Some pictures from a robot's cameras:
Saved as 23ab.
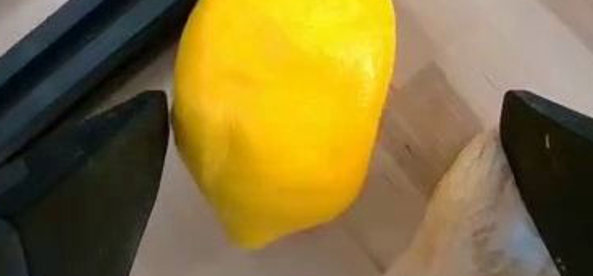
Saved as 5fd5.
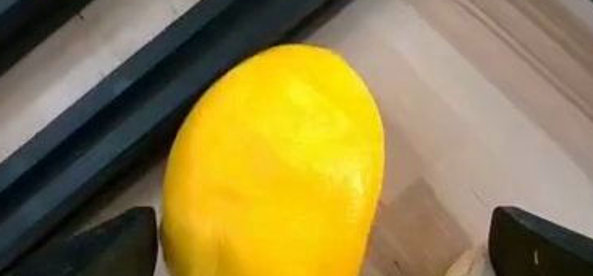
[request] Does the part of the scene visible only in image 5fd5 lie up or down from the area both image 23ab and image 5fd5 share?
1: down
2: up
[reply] 2
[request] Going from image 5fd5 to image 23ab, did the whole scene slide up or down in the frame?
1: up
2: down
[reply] 1
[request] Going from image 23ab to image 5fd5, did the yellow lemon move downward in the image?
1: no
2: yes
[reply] 2
